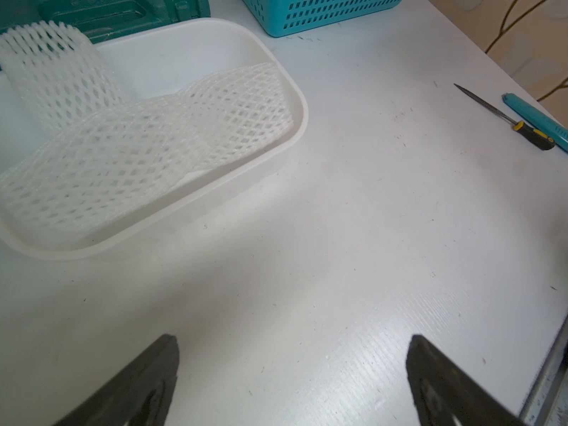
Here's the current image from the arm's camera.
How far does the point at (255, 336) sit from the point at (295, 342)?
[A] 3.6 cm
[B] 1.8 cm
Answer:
A
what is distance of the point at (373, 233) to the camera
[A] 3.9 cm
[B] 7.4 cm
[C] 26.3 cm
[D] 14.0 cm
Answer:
C
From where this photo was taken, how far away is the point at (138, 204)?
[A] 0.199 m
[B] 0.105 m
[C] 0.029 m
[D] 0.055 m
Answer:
A
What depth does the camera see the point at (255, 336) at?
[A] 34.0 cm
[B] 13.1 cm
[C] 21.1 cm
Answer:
C
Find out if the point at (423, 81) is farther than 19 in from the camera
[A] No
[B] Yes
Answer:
A
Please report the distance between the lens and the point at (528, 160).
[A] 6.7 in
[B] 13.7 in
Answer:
B
